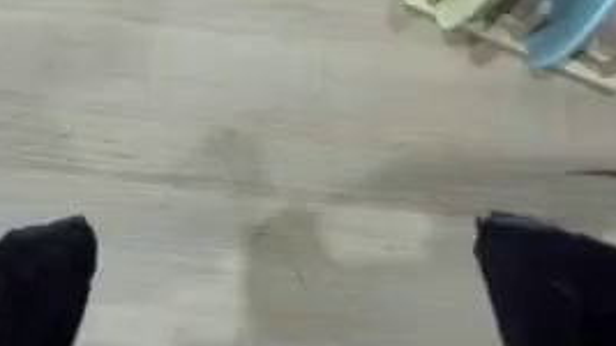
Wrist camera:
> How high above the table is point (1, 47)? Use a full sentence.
Relative to the table, the height of point (1, 47) is 0.0 inches.
